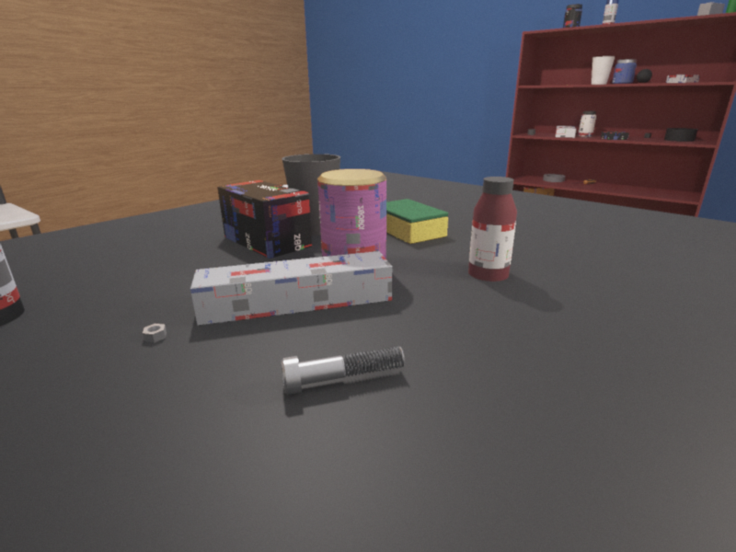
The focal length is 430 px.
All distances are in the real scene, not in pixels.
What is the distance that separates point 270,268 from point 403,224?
0.767 feet

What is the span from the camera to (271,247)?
1.743 ft

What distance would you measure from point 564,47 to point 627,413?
2.340m

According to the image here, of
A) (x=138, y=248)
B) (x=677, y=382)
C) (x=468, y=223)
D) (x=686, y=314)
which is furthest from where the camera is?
(x=468, y=223)

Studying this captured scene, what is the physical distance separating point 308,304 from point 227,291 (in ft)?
0.242

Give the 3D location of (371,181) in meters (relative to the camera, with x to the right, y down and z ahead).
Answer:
(0.003, -0.095, 0.431)

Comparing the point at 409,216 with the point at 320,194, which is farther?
the point at 409,216

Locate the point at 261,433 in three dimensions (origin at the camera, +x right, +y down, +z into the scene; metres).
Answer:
(-0.065, 0.096, 0.259)

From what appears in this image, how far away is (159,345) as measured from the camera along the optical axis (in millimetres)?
352

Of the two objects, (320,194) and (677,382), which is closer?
(677,382)

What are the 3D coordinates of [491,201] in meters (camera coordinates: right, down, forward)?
(0.127, -0.077, 0.437)

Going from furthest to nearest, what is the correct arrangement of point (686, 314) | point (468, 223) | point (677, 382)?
point (468, 223) → point (686, 314) → point (677, 382)

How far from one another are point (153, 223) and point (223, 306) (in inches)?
15.59

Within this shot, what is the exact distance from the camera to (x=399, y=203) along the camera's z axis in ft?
2.111

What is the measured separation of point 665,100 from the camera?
192.8 cm

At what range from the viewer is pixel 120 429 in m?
0.264

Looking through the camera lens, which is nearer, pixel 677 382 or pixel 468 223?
pixel 677 382

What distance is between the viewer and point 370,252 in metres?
0.443

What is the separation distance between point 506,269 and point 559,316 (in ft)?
0.291

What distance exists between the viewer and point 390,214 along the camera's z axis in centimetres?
60.4

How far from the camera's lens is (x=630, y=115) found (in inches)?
79.71

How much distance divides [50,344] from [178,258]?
0.667 feet

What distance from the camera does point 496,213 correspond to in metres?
0.435
